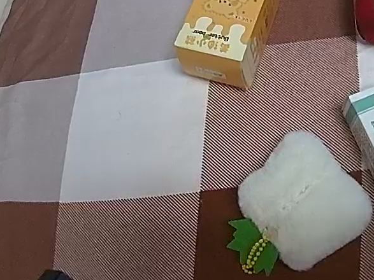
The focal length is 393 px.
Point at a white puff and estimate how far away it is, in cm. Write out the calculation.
Pixel: (303, 201)
Edges: (266, 161), (342, 247)
Span in pixels = √((342 - 266)² + (247 - 161)²) = 115 px
Real span ≈ 6.8 cm
Depth = focal length · real span / span in pixels = 393 · 6.8 / 115 = 23.2 cm
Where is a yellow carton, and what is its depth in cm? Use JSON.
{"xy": [228, 20], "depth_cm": 23.6}
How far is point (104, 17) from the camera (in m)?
0.30
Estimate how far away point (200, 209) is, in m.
0.26
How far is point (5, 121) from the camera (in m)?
0.29
